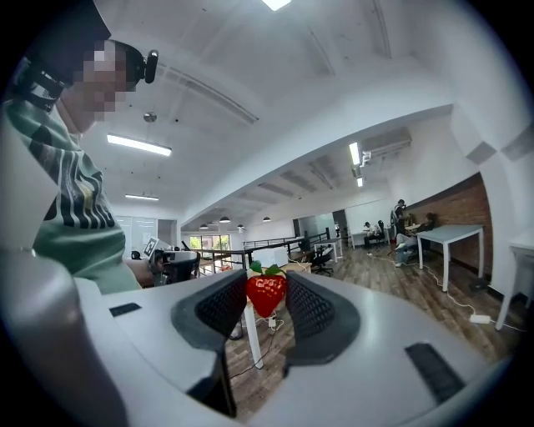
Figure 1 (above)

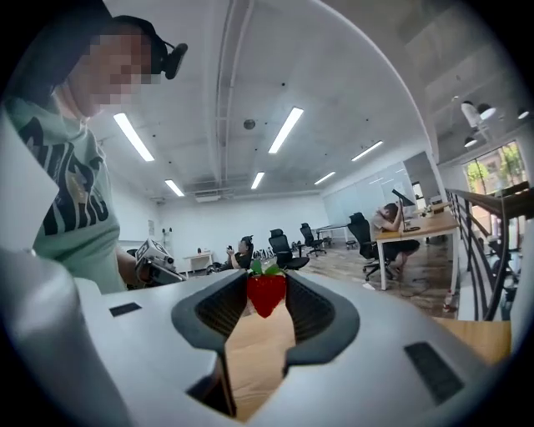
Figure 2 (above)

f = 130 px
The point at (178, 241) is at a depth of 4.38 m.
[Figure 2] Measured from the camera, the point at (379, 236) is 1.33 m away.
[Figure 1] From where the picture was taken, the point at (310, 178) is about 5.64 m away.
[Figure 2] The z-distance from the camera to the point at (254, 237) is 5.22 m.
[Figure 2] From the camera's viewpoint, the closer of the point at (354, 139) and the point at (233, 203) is the point at (354, 139).
